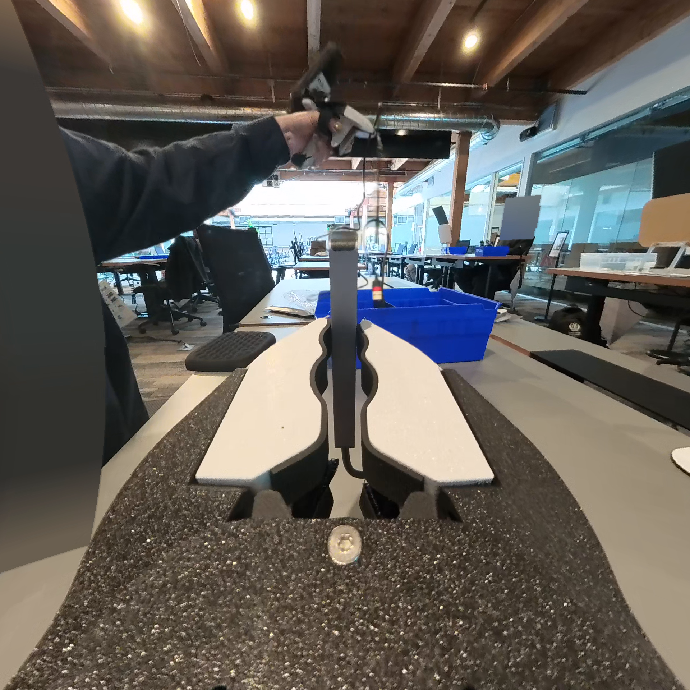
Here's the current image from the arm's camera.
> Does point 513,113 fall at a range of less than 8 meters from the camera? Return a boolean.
true
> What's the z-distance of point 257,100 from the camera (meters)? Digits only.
4.086
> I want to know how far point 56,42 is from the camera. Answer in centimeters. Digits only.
338.0
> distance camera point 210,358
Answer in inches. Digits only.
19.0
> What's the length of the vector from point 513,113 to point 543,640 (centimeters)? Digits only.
662.3
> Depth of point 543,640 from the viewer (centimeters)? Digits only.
3.9
